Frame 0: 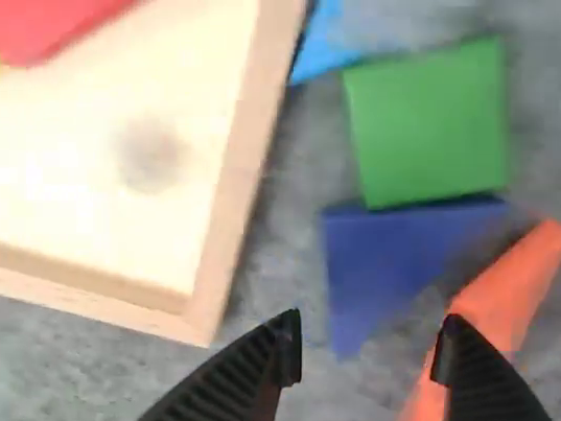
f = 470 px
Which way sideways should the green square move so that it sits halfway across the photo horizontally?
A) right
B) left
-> B
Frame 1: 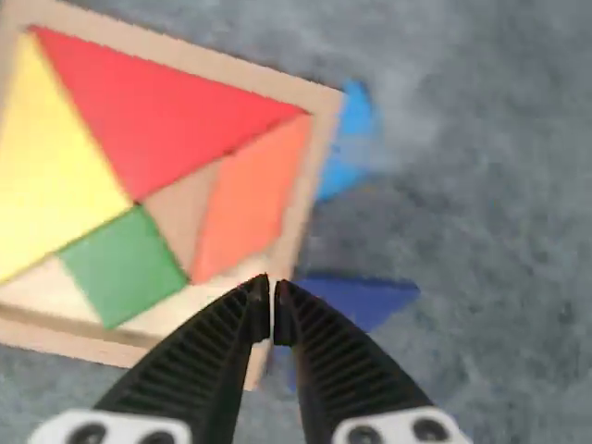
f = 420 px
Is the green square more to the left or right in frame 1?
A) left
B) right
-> A
